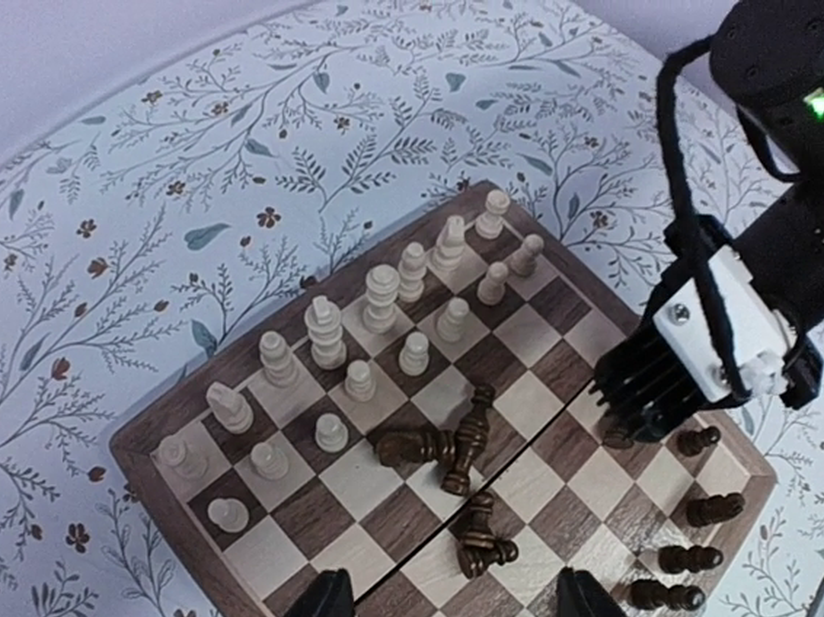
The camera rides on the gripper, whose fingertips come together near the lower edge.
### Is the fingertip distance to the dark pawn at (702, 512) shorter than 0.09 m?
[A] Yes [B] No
B

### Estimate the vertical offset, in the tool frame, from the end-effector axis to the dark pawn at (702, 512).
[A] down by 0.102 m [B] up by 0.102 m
A

